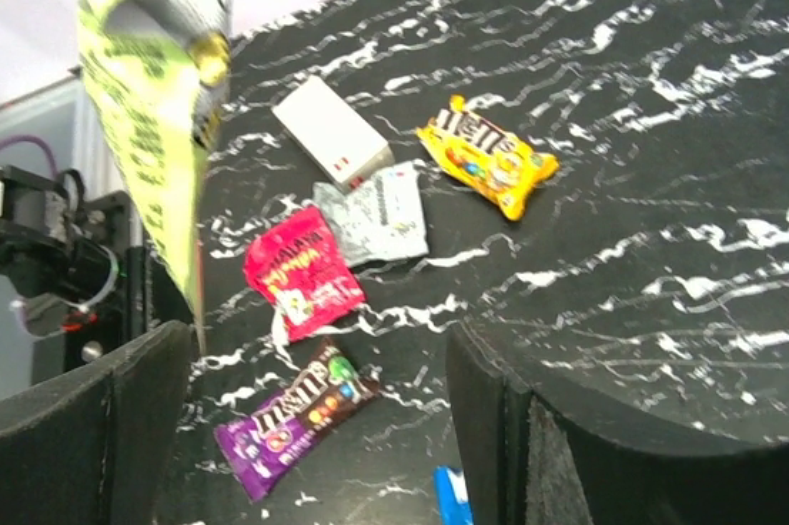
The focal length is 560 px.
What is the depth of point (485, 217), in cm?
46.6
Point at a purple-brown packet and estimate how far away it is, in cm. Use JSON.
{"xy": [267, 441], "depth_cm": 42.4}
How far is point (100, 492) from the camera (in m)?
0.091
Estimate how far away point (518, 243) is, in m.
0.449
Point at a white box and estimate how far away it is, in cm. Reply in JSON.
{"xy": [343, 144], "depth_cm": 49.5}
